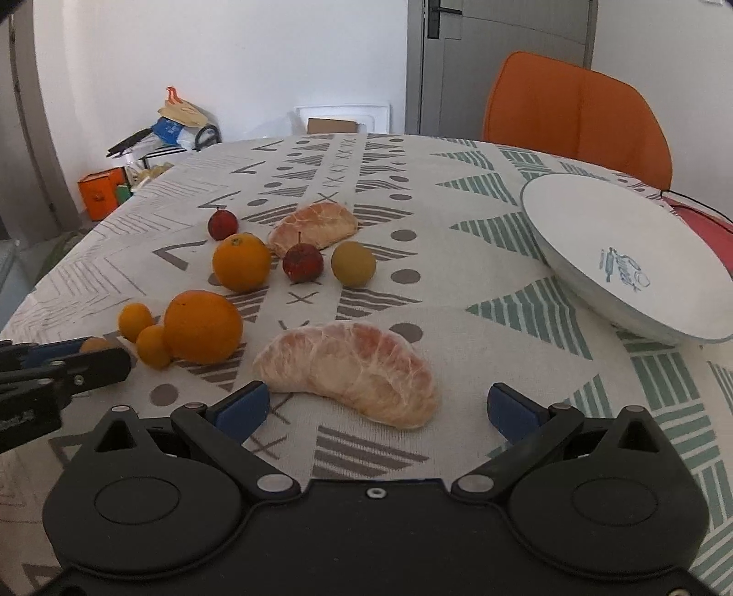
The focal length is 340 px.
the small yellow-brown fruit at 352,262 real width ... 2.8 centimeters
